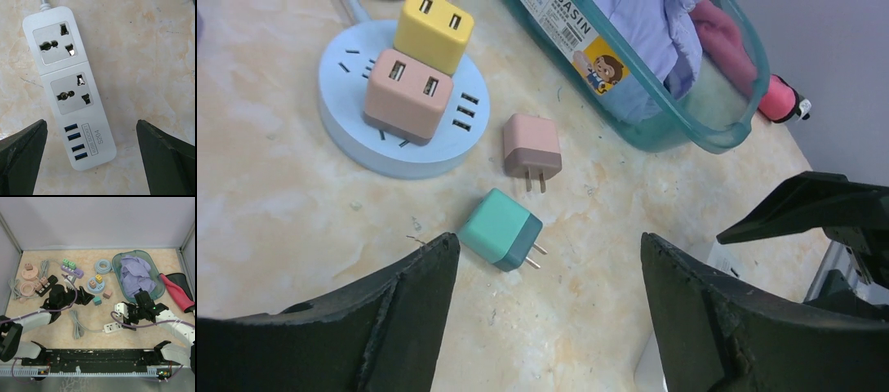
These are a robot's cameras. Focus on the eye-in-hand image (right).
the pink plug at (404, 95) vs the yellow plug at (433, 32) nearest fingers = pink plug
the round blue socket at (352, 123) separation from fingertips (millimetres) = 145
